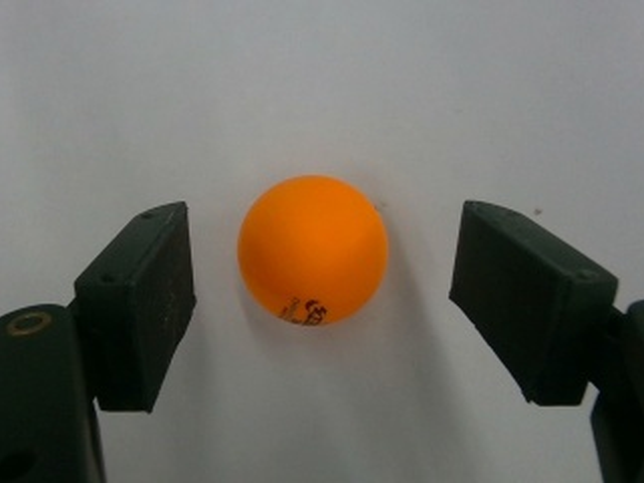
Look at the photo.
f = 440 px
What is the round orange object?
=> It is an orange ball that looks like a ping-pong ball, with small dark printing on it.
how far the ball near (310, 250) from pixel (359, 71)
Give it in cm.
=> 7.6
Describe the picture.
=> An orange ball with small dark printing rests on a plain whitish surface between two dark gripper fingers.
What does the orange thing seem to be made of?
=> Smooth plastic
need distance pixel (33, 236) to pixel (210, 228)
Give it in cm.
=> 5.9
